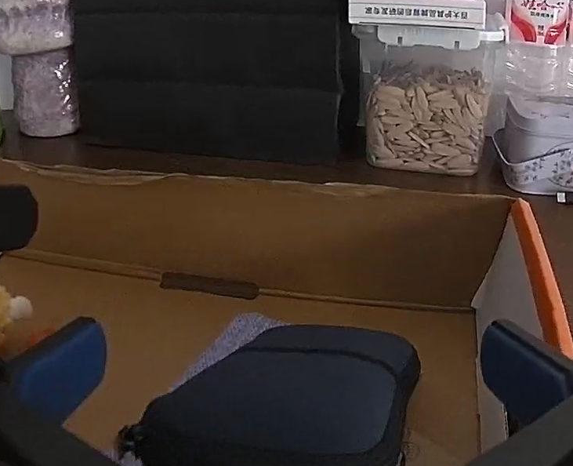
Query: Which would the camera see as farther away: the spot at (516,48) or the box at (255,233)?
Result: the spot at (516,48)
Query: Need depth of the spot at (413,4) from the camera. A rough figure will do.
Result: 0.37 m
Query: Work out how far the box at (255,233) is from the spot at (502,241). A rough figure will do.
Result: 0.13 m
Query: Distance from the spot at (135,202) to the spot at (4,202)? A rough figure will do.
Result: 0.17 m
Query: please estimate depth for the spot at (502,241)
A rough figure will do.
Result: 0.27 m
Query: Estimate, in the real 3D scene, the distance from the spot at (516,48) to the spot at (172,279). A rough figure will do.
Result: 0.35 m
Query: Find the depth of the spot at (4,202). A rough figure will do.
Result: 0.15 m
Query: Give the depth of the spot at (135,202) relative to the camera. A rough figure will do.
Result: 0.32 m
